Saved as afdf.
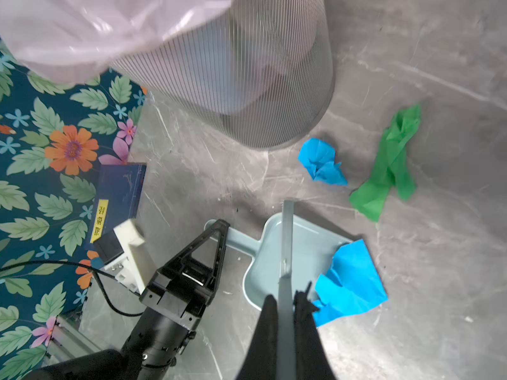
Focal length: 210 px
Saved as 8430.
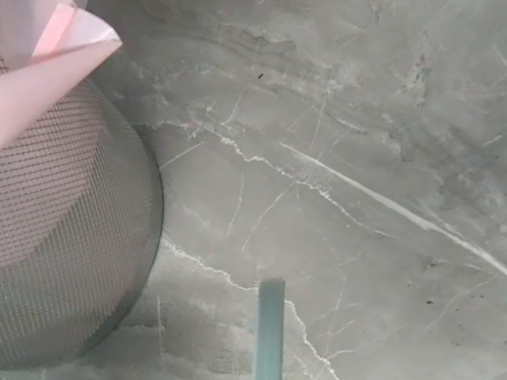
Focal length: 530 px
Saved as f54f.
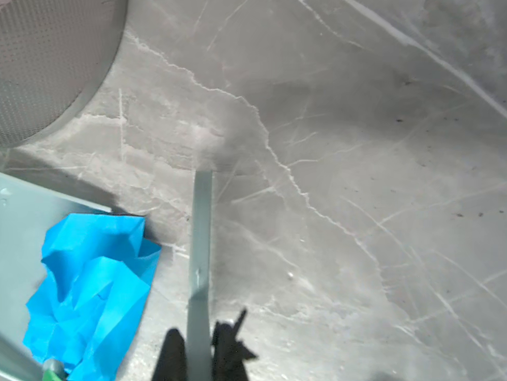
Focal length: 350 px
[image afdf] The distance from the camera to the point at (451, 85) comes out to two hundred thirty-nine millimetres.
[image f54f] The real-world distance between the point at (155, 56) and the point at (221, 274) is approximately one hundred fifty-one millimetres.
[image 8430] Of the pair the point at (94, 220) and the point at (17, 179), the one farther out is the point at (94, 220).
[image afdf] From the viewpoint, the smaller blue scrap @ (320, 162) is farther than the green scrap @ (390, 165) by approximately sixty-six millimetres.
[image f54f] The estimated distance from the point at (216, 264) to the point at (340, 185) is ninety-two millimetres.
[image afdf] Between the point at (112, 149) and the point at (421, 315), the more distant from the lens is the point at (112, 149).
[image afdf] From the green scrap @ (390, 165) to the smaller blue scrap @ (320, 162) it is ninety millimetres.
